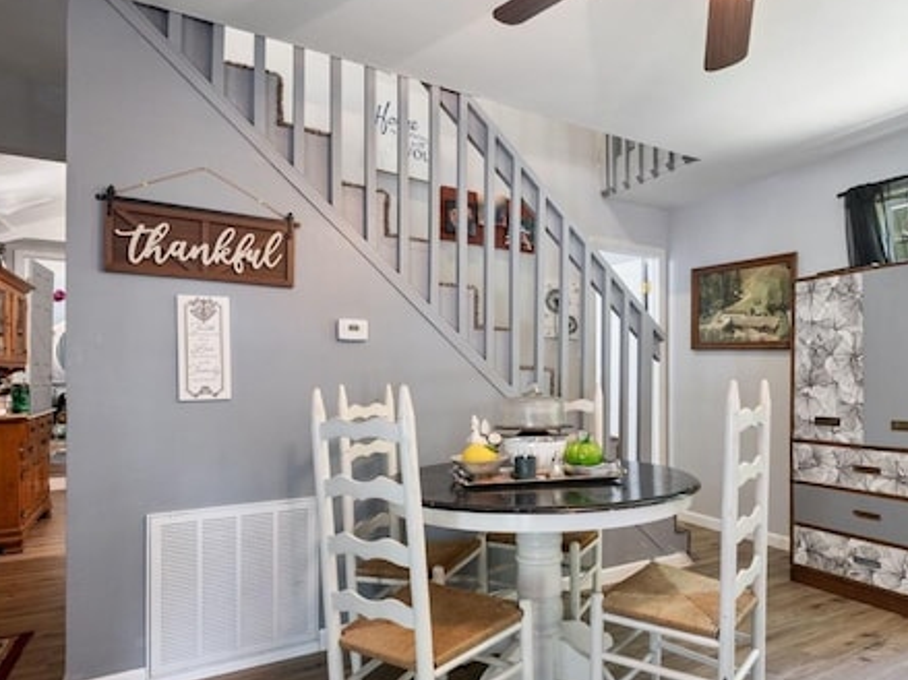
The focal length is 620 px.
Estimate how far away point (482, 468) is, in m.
2.145
